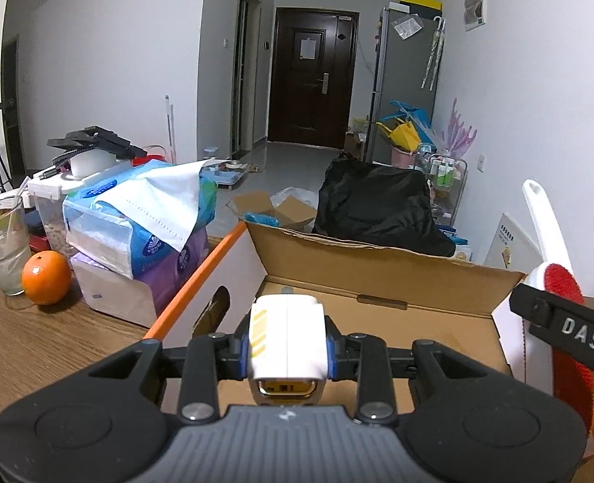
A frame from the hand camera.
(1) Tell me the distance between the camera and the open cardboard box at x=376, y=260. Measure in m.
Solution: ~0.32 meters
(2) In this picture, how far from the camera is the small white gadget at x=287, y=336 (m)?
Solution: ~0.11 meters
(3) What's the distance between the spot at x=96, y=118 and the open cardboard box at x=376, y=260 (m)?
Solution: ~3.19 meters
